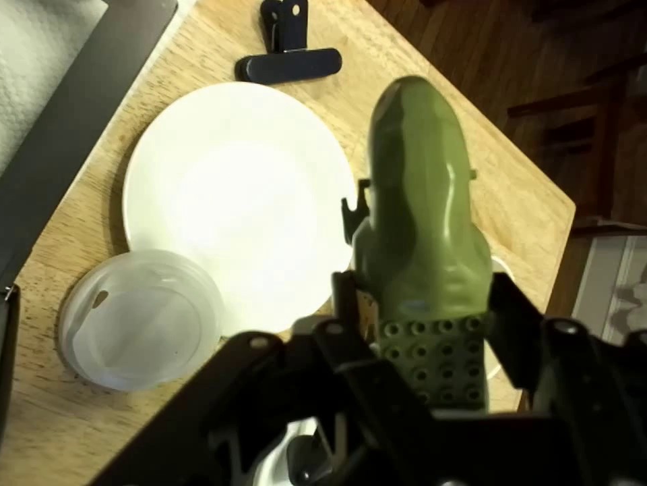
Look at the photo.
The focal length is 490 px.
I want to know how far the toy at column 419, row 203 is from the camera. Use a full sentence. From the viewpoint of this photo, the toy at column 419, row 203 is 5.5 inches away.
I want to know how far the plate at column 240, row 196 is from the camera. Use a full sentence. From the viewpoint of this photo, the plate at column 240, row 196 is 13.8 inches away.
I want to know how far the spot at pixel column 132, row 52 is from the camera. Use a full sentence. From the viewpoint of this photo, the spot at pixel column 132, row 52 is 10.5 inches away.
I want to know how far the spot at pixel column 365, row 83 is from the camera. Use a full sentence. From the viewpoint of this photo, the spot at pixel column 365, row 83 is 16.2 inches away.
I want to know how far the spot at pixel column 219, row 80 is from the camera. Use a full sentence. From the viewpoint of this photo, the spot at pixel column 219, row 80 is 13.6 inches away.
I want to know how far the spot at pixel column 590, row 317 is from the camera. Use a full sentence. From the viewpoint of this photo, the spot at pixel column 590, row 317 is 79.2 inches away.
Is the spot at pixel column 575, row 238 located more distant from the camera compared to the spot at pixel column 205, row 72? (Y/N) Y
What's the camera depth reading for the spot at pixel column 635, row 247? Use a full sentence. From the viewpoint of this photo, the spot at pixel column 635, row 247 is 77.9 inches away.
